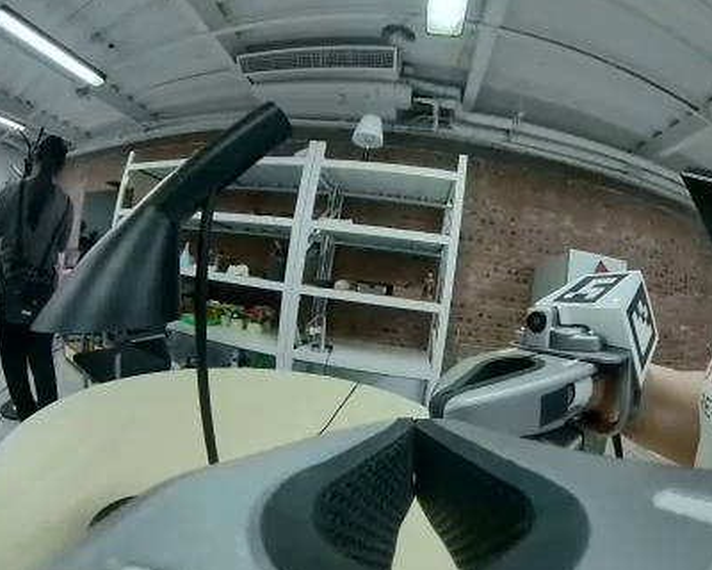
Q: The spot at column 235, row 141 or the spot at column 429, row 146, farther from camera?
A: spot at column 429, row 146
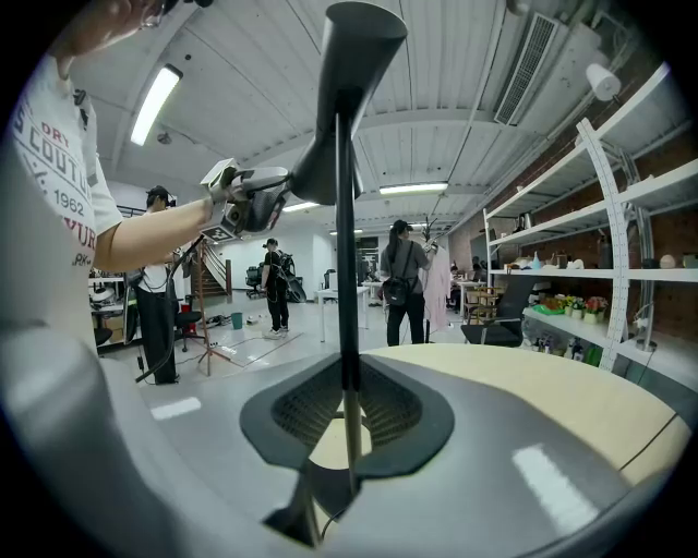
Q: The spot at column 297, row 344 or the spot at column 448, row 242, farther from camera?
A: spot at column 448, row 242
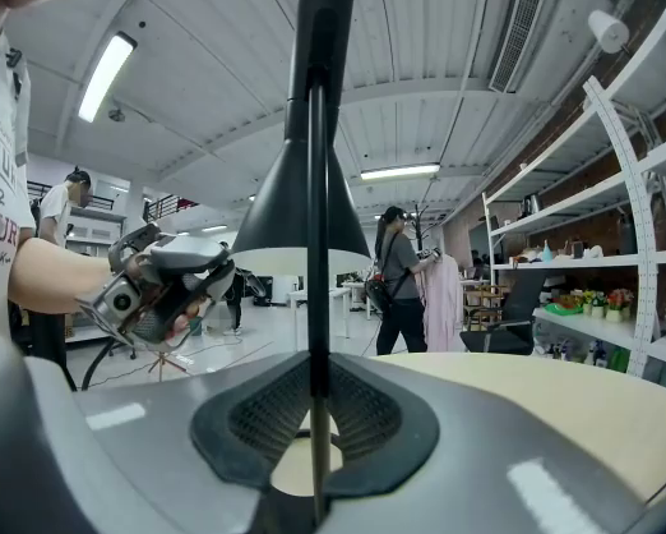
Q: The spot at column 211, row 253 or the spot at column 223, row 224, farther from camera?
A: spot at column 223, row 224
